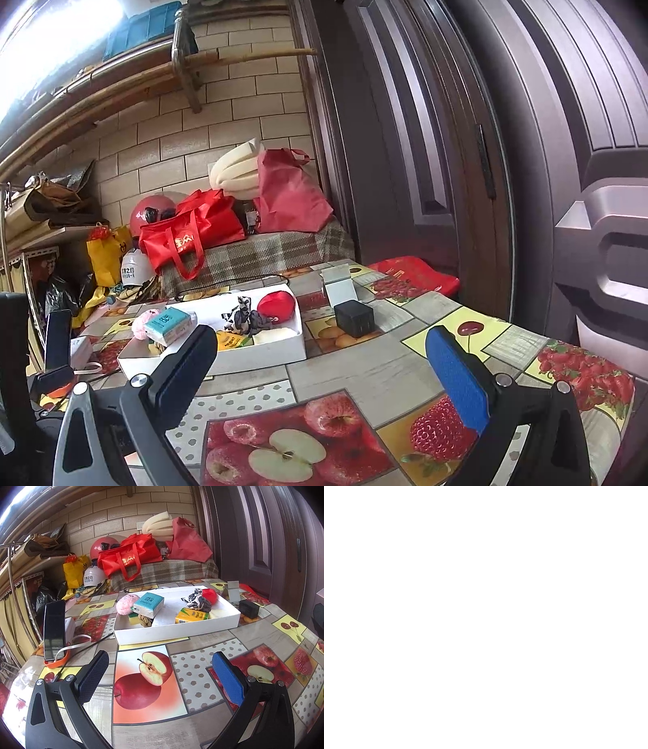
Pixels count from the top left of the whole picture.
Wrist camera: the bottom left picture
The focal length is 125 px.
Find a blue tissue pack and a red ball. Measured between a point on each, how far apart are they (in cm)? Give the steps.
Blue tissue pack: pixel (149, 605), depth ≈ 27.6 cm
Red ball: pixel (209, 595), depth ≈ 36.2 cm
Offset in the image plane ≈ 18.3 cm
Depth offset = 36.2 - 27.6 = 8.6 cm
Straight-line distance = sqrt(offset in the image plane^2 + depth offset^2) = sqrt(18.3^2 + 8.6^2) = 20.2 cm
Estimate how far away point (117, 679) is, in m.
0.189
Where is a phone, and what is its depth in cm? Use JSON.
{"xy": [55, 630], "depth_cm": 22.9}
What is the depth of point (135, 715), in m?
0.132
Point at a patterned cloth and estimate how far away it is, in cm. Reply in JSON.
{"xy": [194, 599], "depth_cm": 31.1}
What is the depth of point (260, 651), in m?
0.194
